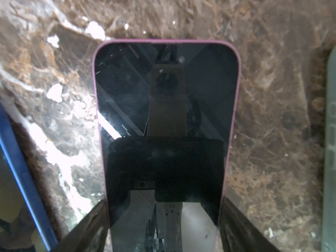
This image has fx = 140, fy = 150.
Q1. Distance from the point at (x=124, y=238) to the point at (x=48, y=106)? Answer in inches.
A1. approx 3.7 inches

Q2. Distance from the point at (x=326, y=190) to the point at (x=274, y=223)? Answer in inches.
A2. approx 1.5 inches

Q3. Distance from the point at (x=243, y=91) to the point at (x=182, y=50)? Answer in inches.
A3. approx 1.6 inches

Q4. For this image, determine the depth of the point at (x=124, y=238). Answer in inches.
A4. Close to 3.8 inches.

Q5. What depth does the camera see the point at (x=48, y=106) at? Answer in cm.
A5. Its depth is about 7.9 centimetres.

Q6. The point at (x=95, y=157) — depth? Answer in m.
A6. Looks like 0.087 metres.

